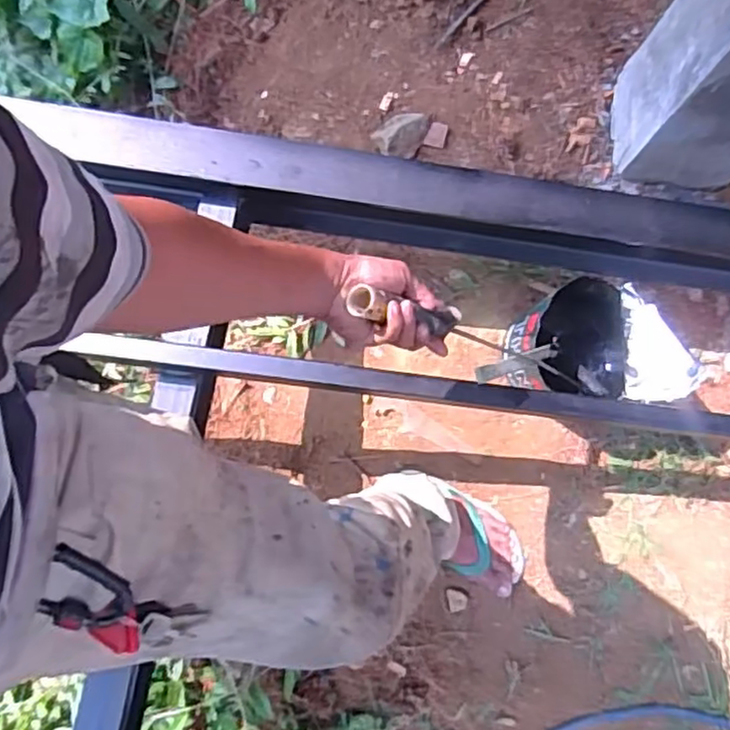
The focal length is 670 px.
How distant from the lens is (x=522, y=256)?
3.434 feet

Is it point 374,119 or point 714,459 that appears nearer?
point 714,459

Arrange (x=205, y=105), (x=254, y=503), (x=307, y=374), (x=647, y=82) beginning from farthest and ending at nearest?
(x=205, y=105) → (x=647, y=82) → (x=307, y=374) → (x=254, y=503)

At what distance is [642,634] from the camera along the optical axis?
1.064 meters

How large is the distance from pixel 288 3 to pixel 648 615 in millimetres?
1297

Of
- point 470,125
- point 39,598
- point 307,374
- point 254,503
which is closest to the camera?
point 39,598

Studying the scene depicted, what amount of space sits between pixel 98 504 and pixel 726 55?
0.890 metres

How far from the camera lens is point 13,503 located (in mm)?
443

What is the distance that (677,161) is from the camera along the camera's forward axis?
109.2 centimetres

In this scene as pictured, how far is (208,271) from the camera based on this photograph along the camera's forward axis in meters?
0.472

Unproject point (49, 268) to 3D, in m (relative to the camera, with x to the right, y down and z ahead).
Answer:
(-0.121, -0.040, 0.276)

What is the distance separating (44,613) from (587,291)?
0.821m

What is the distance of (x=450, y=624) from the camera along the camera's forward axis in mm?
1133

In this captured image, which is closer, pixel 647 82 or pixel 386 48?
pixel 647 82

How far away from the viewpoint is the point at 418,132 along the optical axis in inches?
46.50

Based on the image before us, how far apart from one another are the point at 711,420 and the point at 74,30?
4.107ft

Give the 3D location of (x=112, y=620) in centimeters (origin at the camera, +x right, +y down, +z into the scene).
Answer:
(-16.3, 16.5, 49.8)

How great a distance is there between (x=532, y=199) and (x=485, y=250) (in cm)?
16.4

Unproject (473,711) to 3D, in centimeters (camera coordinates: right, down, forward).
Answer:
(17.7, 53.0, 110.3)

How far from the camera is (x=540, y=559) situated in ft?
3.668

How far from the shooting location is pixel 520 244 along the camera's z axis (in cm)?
102.7

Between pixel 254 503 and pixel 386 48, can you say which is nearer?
pixel 254 503

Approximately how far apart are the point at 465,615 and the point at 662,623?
12.24 inches
